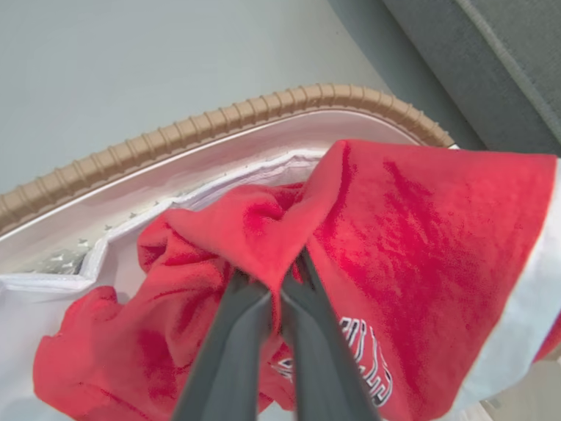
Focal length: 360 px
Length of the straight line joining the red clothing near (426, 231) and the basket near (162, 142) in centimetres? Round it. Don't use digits. -> eleven centimetres
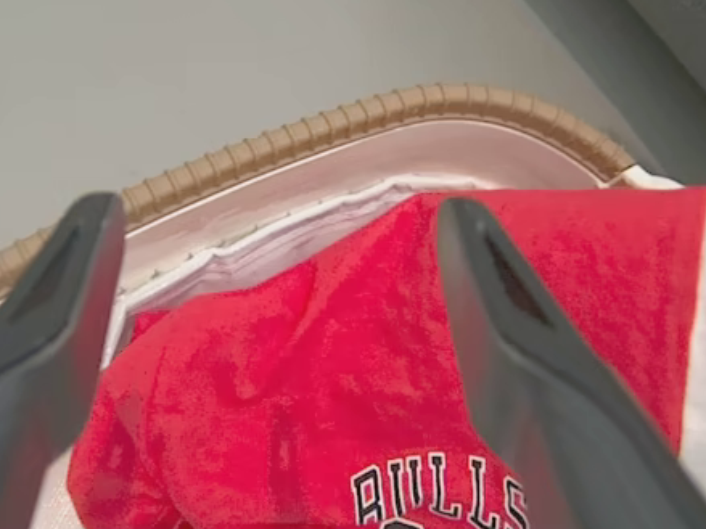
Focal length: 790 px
Length of the straight line joining the spot at (484, 49) and the garment near (288, 442) in centimetres? Round it. Don't use digits. -> twenty-nine centimetres
